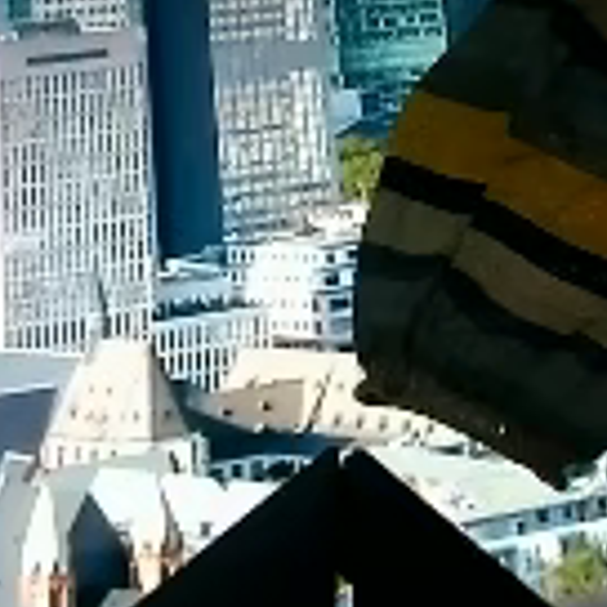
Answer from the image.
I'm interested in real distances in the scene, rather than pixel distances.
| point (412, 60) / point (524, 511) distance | 19.8 centimetres |
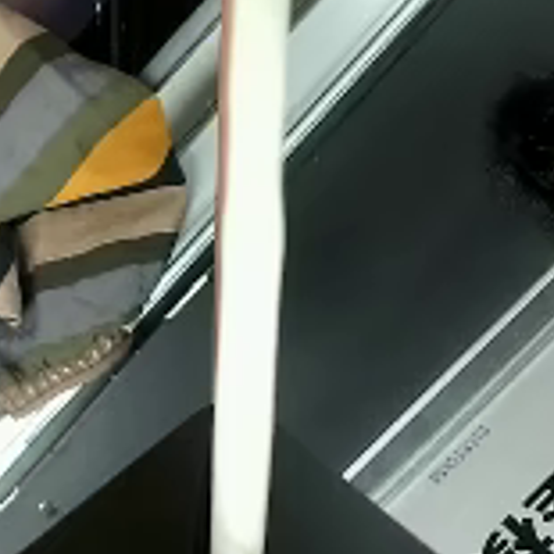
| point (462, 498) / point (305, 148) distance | 17.3 centimetres |
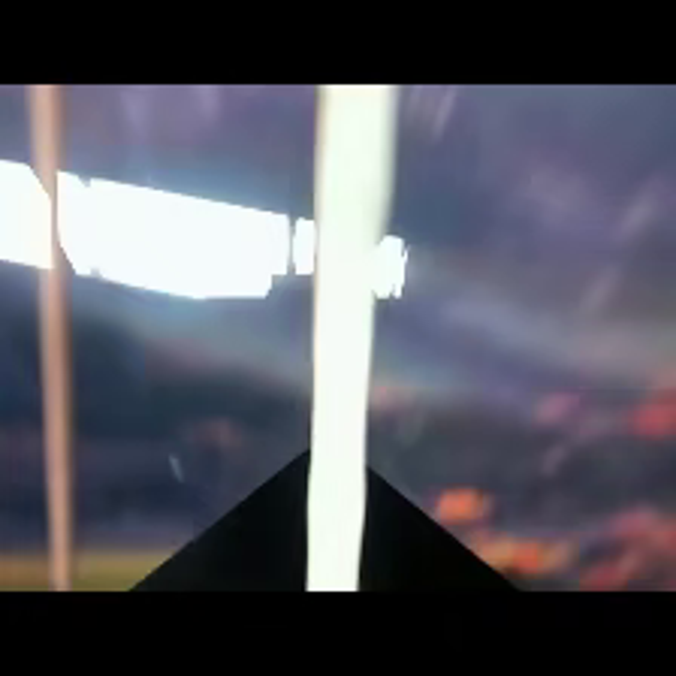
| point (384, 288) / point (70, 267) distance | 11.9 centimetres |
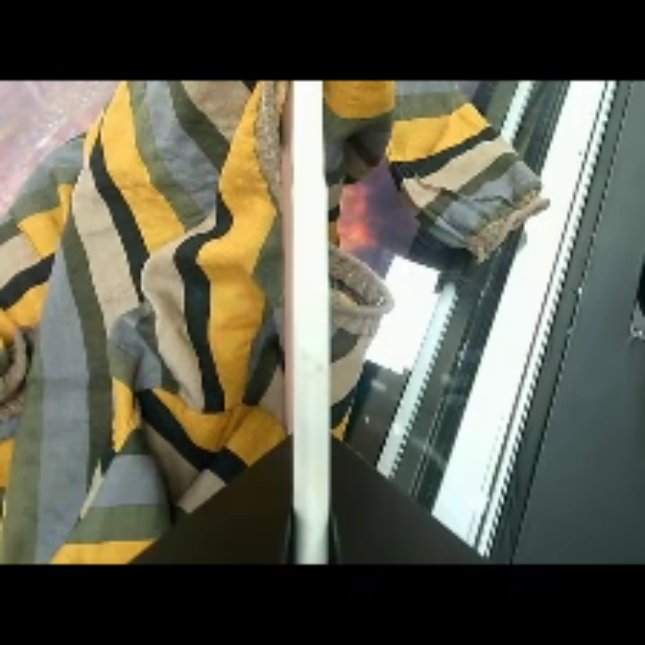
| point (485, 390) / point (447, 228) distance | 12.1 centimetres |
